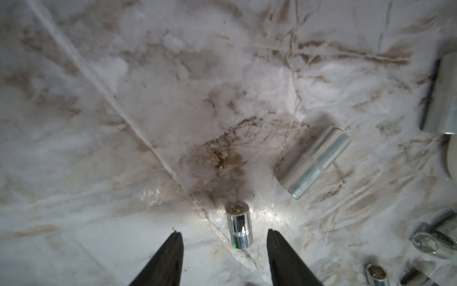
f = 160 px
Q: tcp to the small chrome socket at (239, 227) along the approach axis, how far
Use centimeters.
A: 0.9 centimeters ahead.
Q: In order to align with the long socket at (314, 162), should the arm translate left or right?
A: Right, no doubt.
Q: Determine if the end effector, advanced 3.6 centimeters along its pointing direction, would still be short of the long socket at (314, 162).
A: Nope
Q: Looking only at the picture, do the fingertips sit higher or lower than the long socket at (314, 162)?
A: The fingertips are lower in the picture.
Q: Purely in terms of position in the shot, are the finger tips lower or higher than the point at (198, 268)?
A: In the shot, the finger tips appear higher than the point at (198, 268).
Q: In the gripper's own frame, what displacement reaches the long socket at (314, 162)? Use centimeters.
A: It's 5.5 centimeters to the right, 3.6 centimeters up and 2.3 centimeters forward in the gripper's frame.
